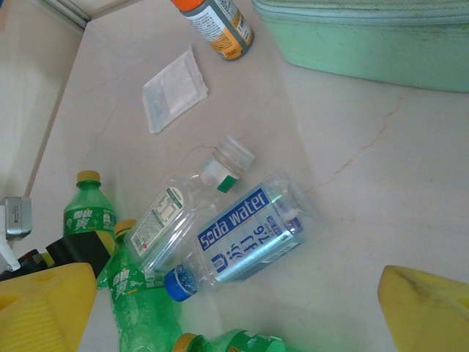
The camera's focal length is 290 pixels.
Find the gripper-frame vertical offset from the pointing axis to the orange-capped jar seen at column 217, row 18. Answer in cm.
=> Up 8.5 cm
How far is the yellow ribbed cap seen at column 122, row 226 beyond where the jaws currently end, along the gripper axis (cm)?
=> 20.6 cm
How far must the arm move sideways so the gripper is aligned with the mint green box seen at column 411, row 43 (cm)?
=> Right 12.2 cm
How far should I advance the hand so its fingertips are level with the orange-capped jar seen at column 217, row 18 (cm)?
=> 28.5 cm
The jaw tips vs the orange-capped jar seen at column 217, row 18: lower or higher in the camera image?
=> Lower
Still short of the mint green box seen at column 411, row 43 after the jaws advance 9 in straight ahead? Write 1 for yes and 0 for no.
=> 0
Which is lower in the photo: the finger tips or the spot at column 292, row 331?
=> The spot at column 292, row 331
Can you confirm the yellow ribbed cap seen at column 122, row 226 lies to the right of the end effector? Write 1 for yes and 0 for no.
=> 0
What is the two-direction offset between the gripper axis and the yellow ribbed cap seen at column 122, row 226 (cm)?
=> Left 13.4 cm, then down 13.4 cm
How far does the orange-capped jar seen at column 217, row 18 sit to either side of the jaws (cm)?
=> Left 2.1 cm
